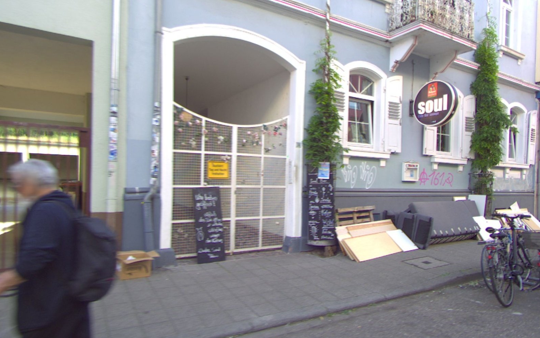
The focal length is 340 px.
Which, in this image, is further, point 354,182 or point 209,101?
point 209,101

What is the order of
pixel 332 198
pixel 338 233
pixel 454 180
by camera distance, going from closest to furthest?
pixel 338 233
pixel 332 198
pixel 454 180

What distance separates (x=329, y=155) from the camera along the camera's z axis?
6411mm

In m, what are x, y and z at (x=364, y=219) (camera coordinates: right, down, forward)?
(2.01, 1.04, 7.11)

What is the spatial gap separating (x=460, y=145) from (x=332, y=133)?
4.80 metres

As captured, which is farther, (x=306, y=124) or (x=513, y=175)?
(x=513, y=175)

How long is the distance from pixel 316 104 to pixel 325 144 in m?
0.76

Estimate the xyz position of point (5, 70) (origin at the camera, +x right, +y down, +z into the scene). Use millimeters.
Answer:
(-5714, -2045, 7267)

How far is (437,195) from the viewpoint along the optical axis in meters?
8.80

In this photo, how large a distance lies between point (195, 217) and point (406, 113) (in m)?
5.67

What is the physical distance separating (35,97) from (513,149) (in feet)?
47.4

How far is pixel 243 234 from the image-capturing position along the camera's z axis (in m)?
7.75

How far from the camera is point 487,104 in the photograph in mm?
9412

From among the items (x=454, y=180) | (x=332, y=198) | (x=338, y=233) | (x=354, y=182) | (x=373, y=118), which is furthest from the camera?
(x=454, y=180)

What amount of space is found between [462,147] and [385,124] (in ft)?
10.4

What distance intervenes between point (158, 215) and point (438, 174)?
727 cm

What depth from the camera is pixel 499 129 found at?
420 inches

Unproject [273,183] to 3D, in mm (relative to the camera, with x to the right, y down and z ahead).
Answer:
(59, 279, 6586)

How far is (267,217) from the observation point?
7493 millimetres

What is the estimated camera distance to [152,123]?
5085 millimetres

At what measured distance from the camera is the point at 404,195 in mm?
8122

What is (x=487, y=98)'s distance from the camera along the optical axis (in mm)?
9396
